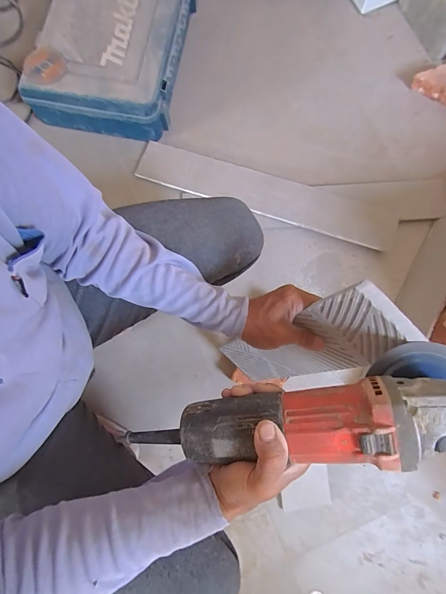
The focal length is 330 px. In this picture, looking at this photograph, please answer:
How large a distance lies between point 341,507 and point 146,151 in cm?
86.6

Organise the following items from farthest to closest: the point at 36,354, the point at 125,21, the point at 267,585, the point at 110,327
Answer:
the point at 125,21 → the point at 267,585 → the point at 110,327 → the point at 36,354

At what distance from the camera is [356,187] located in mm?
784

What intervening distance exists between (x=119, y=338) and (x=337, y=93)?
2.571 ft

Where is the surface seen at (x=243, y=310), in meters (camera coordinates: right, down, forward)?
(0.024, 0.017, 0.393)

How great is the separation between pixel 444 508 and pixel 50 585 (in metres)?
0.697

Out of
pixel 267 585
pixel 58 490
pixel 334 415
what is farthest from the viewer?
pixel 267 585

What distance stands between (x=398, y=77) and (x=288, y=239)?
1.699ft

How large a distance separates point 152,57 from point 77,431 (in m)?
0.729

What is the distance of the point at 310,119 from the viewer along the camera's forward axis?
2.751 ft

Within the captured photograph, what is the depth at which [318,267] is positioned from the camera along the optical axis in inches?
30.12

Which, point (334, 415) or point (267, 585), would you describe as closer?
point (334, 415)

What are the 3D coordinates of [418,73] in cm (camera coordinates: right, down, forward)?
(45.8, -52.3, 81.6)

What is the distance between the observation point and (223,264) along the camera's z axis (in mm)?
483

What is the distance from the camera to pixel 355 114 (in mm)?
846

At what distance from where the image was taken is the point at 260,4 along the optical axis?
859mm

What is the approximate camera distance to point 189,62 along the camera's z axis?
856mm

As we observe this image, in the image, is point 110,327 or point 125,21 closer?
point 110,327

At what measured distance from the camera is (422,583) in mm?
605

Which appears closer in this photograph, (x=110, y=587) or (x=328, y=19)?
(x=110, y=587)

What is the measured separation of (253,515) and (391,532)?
0.859 feet

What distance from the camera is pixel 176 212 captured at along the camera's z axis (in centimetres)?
46.4

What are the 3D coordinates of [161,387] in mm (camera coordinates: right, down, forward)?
(-129, 190, 684)
